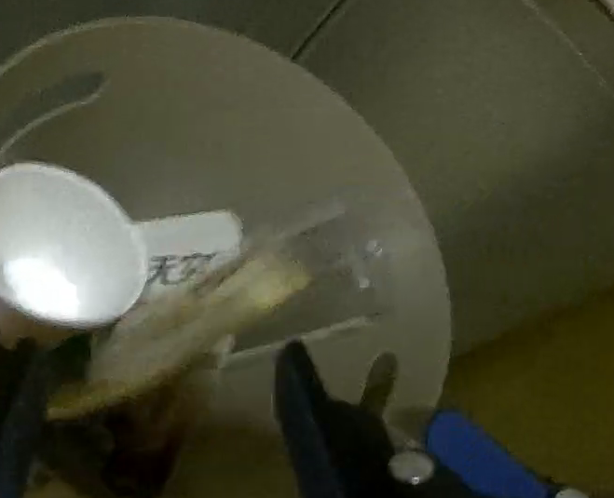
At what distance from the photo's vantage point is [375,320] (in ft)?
0.860

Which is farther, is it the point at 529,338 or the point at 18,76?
the point at 529,338

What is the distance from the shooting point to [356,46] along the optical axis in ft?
1.191

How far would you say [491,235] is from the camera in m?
0.482

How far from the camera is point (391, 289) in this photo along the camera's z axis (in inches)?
10.44

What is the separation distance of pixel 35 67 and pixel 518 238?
1.352 feet

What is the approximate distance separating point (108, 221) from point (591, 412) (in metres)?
0.477

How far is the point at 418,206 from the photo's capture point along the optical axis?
27.2 cm

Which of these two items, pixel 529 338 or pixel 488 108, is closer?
pixel 488 108

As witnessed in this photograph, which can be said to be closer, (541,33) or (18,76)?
(18,76)

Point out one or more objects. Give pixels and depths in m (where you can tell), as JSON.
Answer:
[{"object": "white round trash bin", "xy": [384, 193], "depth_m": 0.275}, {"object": "white paper cup", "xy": [53, 258]}]

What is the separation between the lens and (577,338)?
53.1 cm

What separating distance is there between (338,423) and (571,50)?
1.089 feet

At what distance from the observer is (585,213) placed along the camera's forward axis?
1.451 ft

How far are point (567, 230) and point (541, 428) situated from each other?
7.99 inches

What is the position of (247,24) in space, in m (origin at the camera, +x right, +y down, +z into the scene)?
(-0.035, -0.148, 0.362)

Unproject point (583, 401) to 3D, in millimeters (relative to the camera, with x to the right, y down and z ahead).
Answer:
(274, 143, 498)

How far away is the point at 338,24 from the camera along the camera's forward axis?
353mm
